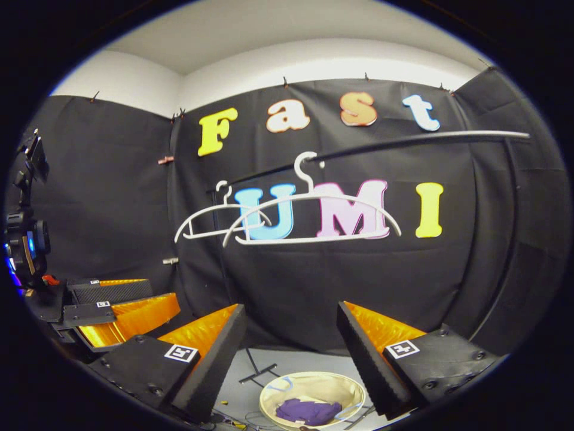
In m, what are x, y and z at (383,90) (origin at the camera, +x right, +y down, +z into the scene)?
(0.549, -0.817, 0.766)

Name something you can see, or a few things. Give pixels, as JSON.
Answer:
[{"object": "rail stand", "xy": [259, 372]}, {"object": "purple clothes", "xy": [307, 412]}]

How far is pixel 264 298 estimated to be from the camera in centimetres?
90.8

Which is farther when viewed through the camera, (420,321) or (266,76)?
(266,76)

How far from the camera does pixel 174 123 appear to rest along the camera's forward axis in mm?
1058

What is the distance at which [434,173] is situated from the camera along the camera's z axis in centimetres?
72.9

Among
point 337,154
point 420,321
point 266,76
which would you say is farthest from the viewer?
point 266,76

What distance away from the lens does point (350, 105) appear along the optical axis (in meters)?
0.817

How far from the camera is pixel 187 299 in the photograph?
994 mm

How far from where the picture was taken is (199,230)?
1025mm

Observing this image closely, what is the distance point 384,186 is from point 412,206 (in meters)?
0.176

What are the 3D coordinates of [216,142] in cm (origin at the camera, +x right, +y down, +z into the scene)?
(-40.6, -48.3, 98.1)

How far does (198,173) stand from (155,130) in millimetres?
514

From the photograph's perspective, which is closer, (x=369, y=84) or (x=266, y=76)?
(x=369, y=84)

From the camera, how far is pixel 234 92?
3.933 ft

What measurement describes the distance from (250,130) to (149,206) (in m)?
0.759

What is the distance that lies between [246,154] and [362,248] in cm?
78.6

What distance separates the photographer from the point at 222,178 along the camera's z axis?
98.3 cm
